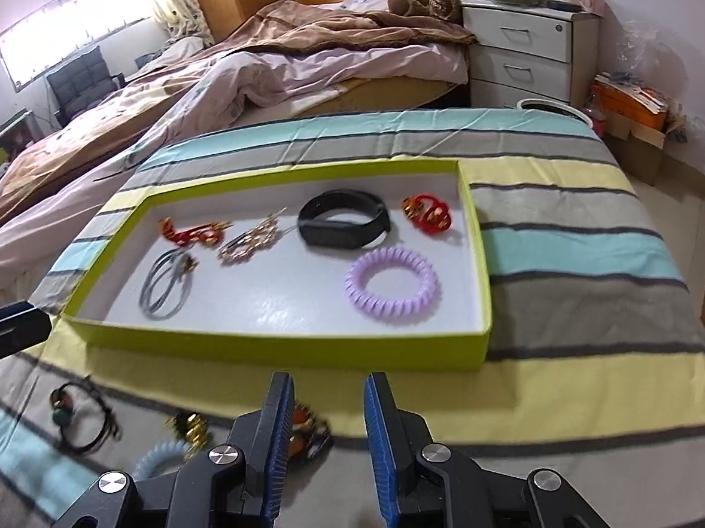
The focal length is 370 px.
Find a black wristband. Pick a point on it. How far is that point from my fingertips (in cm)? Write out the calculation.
Where the fingertips would meet: pixel (328, 393), depth ≈ 12.9 cm
Black wristband: pixel (336, 234), depth ≈ 23.8 cm
Forward = object depth - fingertip depth = 23.8 - 12.9 = 10.9 cm
Right of the fingertips ≈ 0.6 cm
Down from the fingertips ≈ -7.4 cm
Total distance = √(forward² + right² + down²) = √(10.9² + 0.6² + (-7.4)²) = 13.2 cm
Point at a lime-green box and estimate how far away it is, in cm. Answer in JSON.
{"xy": [400, 348], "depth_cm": 16.2}
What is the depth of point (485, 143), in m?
0.31
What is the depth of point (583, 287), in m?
0.18
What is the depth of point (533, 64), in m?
0.86
